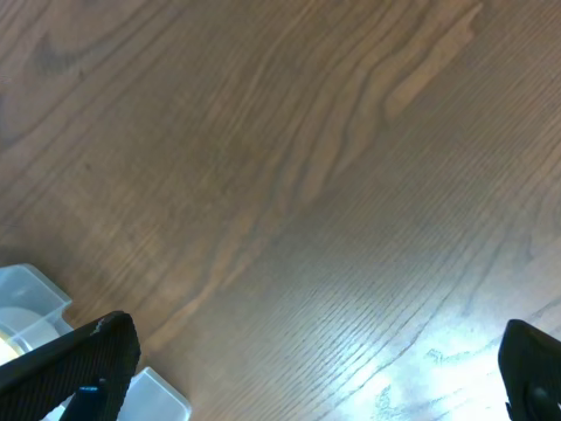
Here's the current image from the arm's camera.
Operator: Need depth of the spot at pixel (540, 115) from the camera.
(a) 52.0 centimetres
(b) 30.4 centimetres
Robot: (b)
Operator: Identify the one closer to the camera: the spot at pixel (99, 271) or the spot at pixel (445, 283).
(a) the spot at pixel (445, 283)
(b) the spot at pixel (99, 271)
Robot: (a)
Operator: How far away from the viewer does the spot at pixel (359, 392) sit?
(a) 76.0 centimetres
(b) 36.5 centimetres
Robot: (b)
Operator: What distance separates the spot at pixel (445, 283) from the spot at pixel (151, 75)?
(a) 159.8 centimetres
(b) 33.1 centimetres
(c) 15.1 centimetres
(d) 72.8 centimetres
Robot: (b)
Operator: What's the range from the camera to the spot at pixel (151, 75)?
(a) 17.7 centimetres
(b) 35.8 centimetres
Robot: (b)
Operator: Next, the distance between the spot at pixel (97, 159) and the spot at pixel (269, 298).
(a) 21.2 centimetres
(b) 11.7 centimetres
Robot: (a)
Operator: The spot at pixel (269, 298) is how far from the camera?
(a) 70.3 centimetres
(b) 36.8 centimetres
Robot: (b)
